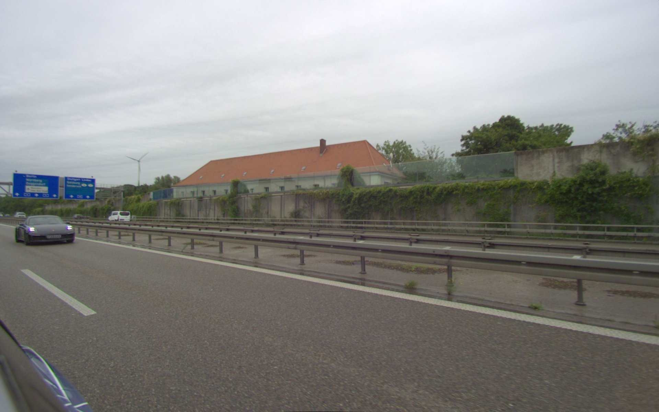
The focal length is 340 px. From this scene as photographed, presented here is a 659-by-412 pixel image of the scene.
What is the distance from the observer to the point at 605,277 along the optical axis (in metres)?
4.67

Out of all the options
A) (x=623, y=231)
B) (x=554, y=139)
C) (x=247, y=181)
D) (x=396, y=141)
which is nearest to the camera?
(x=623, y=231)

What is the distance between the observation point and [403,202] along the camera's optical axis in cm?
3053

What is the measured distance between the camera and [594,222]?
21.4 meters

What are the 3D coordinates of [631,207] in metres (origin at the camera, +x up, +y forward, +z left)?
(-0.15, 20.48, -18.38)

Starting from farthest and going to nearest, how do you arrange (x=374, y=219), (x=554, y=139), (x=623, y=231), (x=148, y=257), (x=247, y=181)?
1. (x=247, y=181)
2. (x=554, y=139)
3. (x=374, y=219)
4. (x=623, y=231)
5. (x=148, y=257)

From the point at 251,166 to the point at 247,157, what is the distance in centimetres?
445

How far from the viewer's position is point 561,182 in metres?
22.3

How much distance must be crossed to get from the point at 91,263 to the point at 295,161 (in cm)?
4566

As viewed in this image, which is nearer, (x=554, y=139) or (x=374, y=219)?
(x=374, y=219)

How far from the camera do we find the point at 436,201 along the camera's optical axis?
27995 mm

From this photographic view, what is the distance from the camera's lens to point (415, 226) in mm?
27870

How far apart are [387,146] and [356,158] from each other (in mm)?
23645

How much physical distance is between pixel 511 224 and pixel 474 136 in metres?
12.1

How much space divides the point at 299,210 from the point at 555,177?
24.3m

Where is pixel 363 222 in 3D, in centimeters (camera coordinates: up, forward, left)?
(-157, 3142, -357)

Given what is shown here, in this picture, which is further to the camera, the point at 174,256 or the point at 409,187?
the point at 409,187

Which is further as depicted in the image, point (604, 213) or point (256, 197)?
point (256, 197)

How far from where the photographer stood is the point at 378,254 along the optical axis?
7.10 metres

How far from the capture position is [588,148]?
875 inches

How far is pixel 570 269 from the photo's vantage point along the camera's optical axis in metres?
4.90

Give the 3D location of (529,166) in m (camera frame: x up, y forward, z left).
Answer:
(2.64, 24.28, -14.57)

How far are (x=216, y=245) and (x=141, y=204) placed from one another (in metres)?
70.9
